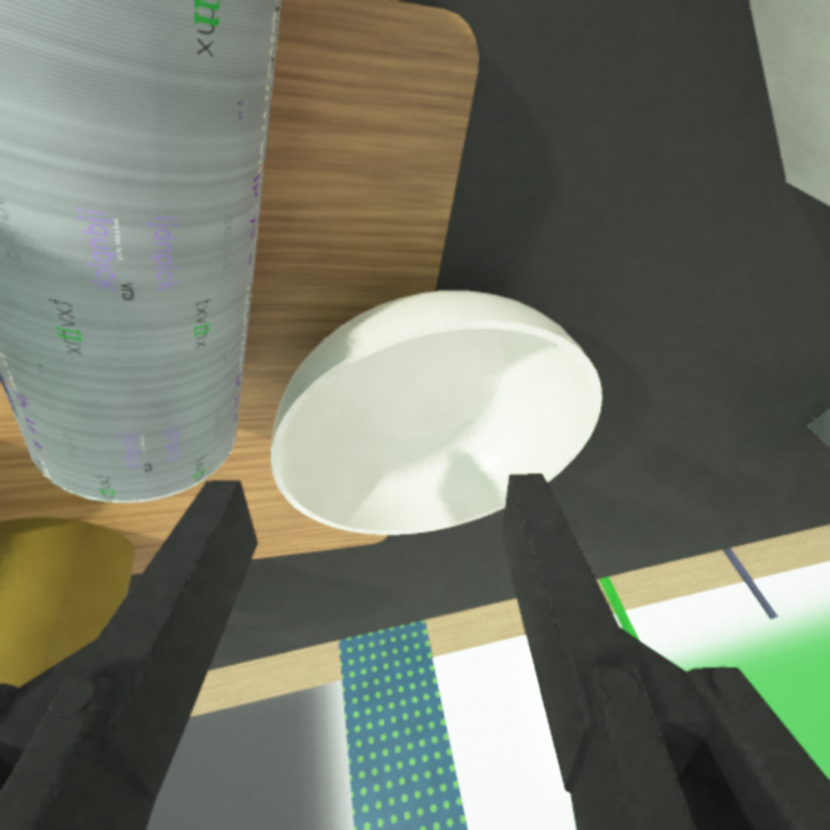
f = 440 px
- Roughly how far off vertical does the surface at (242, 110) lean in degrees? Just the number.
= 33
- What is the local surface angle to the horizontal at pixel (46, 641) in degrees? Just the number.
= 90
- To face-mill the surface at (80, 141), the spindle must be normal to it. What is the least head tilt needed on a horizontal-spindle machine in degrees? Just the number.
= 83
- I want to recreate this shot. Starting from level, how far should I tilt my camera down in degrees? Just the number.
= 40
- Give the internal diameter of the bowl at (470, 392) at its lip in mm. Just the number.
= 109
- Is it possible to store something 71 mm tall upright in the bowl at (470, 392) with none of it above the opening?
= no
